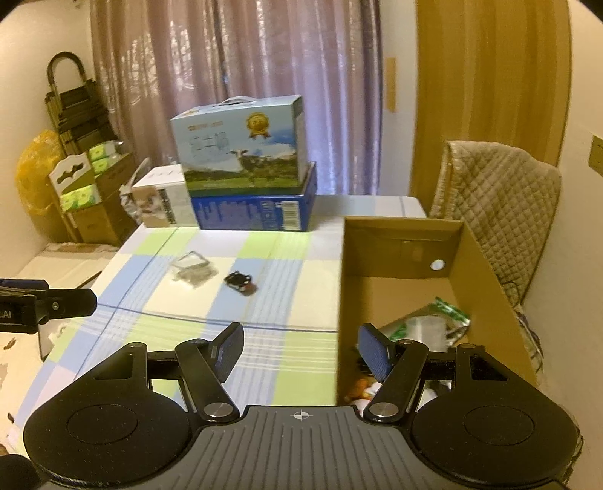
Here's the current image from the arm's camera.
### Is the surface at (98, 203) more than 700 mm from where the picture was taken?
Yes

### Give me the range from the camera to the surface at (396, 310). Report lengths in mm. Leave out the unit.
447

### Find the depth of the surface at (492, 364). Report lengths in mm. Leave out the unit.
67

### What's the distance from my viewpoint to the surface at (128, 303) in mm? Leave out the unit.
499

### i need the depth for the surface at (490, 189)
Report lengths in mm. Leave out the unit.
613

